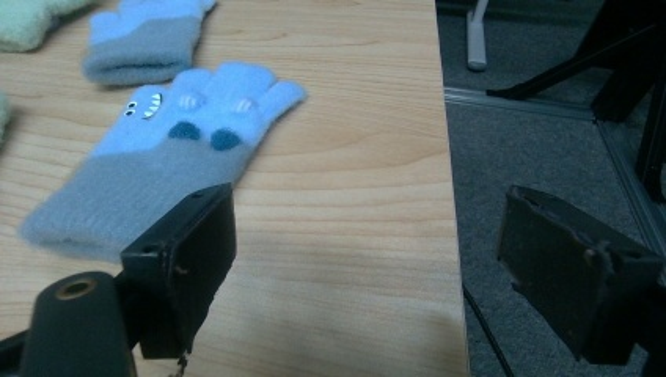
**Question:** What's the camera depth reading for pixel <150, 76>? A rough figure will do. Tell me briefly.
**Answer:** It's roughly 0.20 metres from the lens.

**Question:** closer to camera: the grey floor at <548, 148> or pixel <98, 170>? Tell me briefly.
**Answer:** Closer: pixel <98, 170>

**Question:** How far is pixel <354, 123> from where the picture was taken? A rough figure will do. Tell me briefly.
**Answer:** Somewhere near 0.18 metres.

